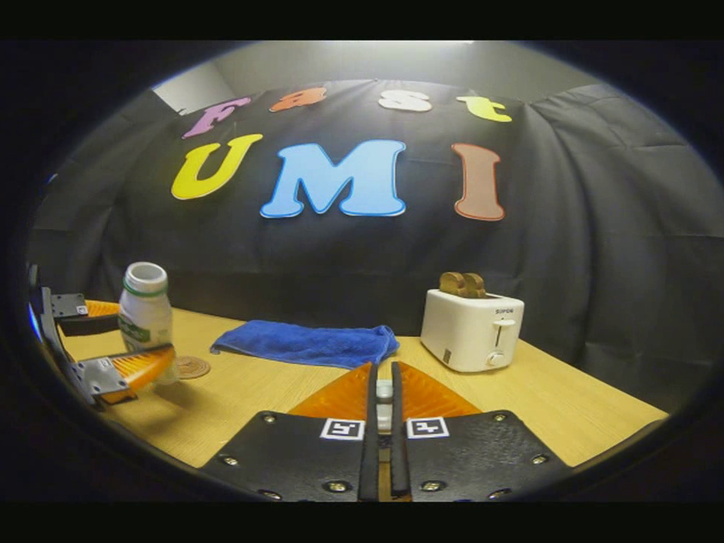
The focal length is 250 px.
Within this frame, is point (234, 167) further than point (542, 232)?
Yes

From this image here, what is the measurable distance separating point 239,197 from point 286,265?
278 mm

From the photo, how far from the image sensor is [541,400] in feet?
0.748

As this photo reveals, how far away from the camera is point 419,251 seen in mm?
569

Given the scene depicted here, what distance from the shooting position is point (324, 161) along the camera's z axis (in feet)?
1.944

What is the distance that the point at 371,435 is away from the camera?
0.216 ft

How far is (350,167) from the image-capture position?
58.3 centimetres

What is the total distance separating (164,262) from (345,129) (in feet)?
2.428

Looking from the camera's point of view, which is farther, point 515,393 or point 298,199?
point 298,199

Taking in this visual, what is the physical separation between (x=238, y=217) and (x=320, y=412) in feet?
2.136

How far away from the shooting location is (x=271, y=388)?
296 millimetres

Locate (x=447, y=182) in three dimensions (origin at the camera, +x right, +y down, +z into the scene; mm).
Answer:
(223, -268, 566)

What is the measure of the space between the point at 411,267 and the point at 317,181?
13.70 inches

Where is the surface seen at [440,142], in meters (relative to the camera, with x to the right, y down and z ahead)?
(0.227, -0.433, 0.586)

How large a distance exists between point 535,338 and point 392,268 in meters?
0.470

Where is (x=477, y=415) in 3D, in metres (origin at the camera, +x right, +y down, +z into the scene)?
(0.041, 0.059, 0.065)

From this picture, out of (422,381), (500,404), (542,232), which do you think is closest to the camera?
(422,381)

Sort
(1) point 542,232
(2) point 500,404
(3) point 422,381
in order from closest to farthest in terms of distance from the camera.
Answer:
1. (3) point 422,381
2. (2) point 500,404
3. (1) point 542,232

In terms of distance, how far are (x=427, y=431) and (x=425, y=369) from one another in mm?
374

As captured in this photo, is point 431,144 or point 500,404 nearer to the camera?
point 500,404

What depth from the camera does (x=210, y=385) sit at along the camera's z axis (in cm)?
26.5

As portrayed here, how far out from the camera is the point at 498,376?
336 millimetres

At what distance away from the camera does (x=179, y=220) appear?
0.599m
